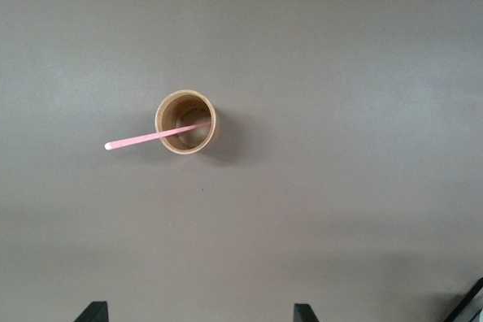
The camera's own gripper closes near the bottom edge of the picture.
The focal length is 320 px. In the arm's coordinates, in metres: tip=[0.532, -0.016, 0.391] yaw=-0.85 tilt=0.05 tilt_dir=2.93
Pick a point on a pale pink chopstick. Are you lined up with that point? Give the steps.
Pale pink chopstick: at (111, 145)
Spot straight below the gripper: (225, 197)
Error right in the image ≈ -0.116 m
Error up in the image ≈ 0.089 m
Image right, in the arm's axes = (cos(yaw), sin(yaw)) = (cos(-0.85), sin(-0.85)) = (0.660, -0.751)
Image up, in the arm's axes = (-sin(yaw), cos(yaw)) = (0.751, 0.660)
Move = error right × image right + error up × image up = -0.116 × (0.660, -0.751) + 0.089 × (0.751, 0.660) = (-0.010, 0.146) m
Target = tip + move = (0.532, -0.016) + (-0.010, 0.146) = (0.522, 0.130) m
Length of the move = √((-0.010)² + 0.146²) = 0.146 m
Lined up (within 0.02 m)? 0.146 ≥ 0.02, so no
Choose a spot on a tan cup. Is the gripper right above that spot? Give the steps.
Tan cup: at (185, 107)
Spot straight below the gripper: (225, 197)
Error right in the image ≈ -0.058 m
Error up in the image ≈ 0.148 m
Image right, in the arm's axes = (cos(yaw), sin(yaw)) = (cos(-0.85), sin(-0.85)) = (0.660, -0.751)
Image up, in the arm's axes = (-sin(yaw), cos(yaw)) = (0.751, 0.660)
Move = error right × image right + error up × image up = -0.058 × (0.660, -0.751) + 0.148 × (0.751, 0.660) = (0.073, 0.141) m
Target = tip + move = (0.532, -0.016) + (0.073, 0.141) = (0.605, 0.125) m
Length of the move = √(0.073² + 0.141²) = 0.159 m
Lined up (within 0.02 m)? 0.159 ≥ 0.02, so no
